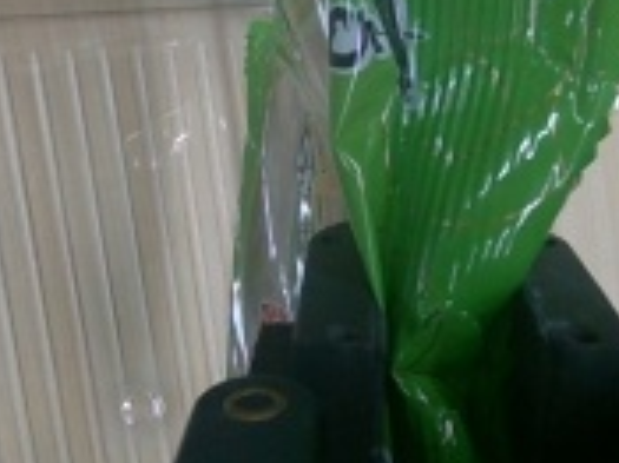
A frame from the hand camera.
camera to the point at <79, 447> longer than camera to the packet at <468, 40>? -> yes
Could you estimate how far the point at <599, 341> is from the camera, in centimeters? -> 7.5 centimeters
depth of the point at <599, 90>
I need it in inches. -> 3.3 inches
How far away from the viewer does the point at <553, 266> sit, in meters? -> 0.090 meters
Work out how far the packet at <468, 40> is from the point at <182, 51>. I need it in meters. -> 0.185 meters
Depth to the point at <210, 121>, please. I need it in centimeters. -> 25.9 centimeters
